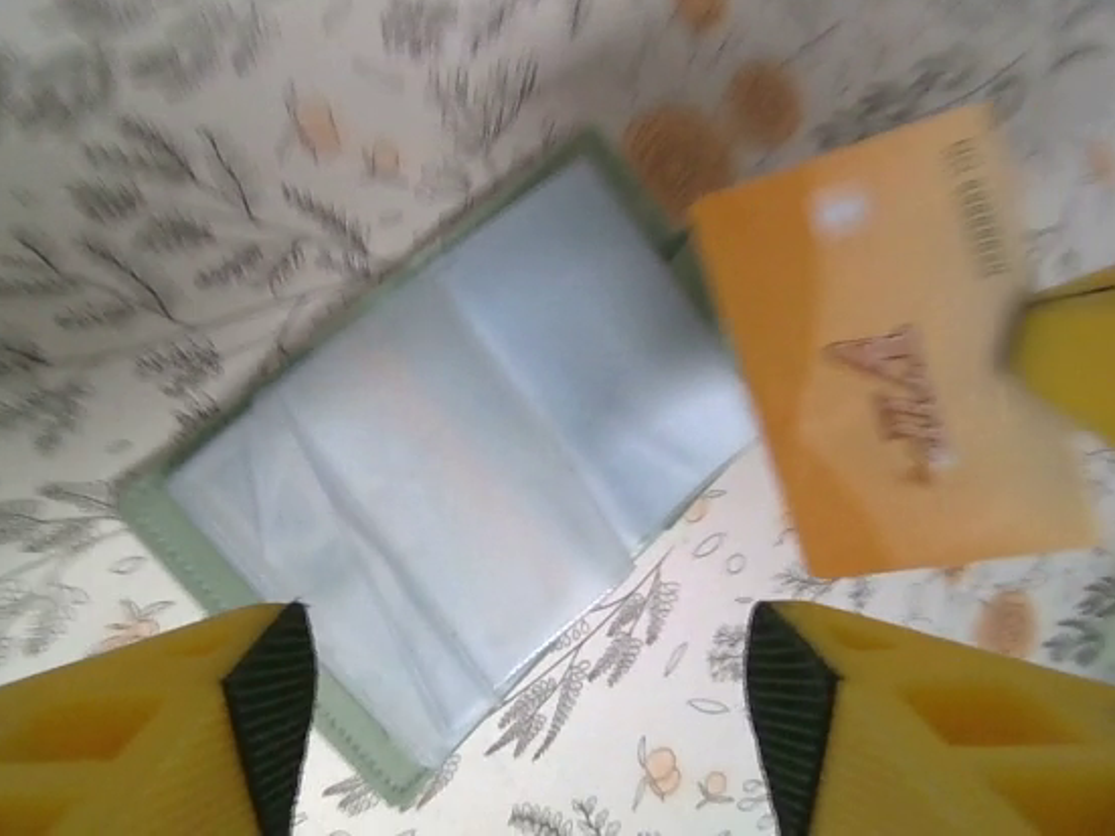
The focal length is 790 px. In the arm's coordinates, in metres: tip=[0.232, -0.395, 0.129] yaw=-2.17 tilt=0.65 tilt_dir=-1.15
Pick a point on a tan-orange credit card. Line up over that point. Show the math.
Tan-orange credit card: at (865, 268)
Where the gripper would land: (360, 529)
Offset right in the image ≈ 0.077 m
Offset up in the image ≈ 0.054 m
Image right, in the arm's axes = (cos(yaw), sin(yaw)) = (cos(-2.17), sin(-2.17)) = (-0.564, -0.826)
Image up, in the arm's axes = (-sin(yaw), cos(yaw)) = (0.826, -0.564)
Move = offset right × image right + offset up × image up = 0.077 × (-0.564, -0.826) + 0.054 × (0.826, -0.564) = (0.001, -0.094) m
New position = tip + move = (0.232, -0.395) + (0.001, -0.094) = (0.233, -0.489) m
Distance to move = √(0.001² + (-0.094)²) = 0.094 m
Lined up to begin with (within 0.02 m)? 0.094 ≥ 0.02, so no
